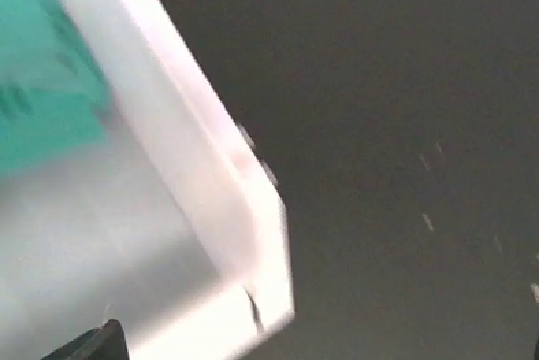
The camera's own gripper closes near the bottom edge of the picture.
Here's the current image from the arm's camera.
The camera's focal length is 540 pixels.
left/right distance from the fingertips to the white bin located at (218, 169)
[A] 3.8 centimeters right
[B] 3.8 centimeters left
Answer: [B] 3.8 centimeters left
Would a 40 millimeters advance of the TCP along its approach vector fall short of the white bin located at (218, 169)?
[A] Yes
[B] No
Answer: [A] Yes
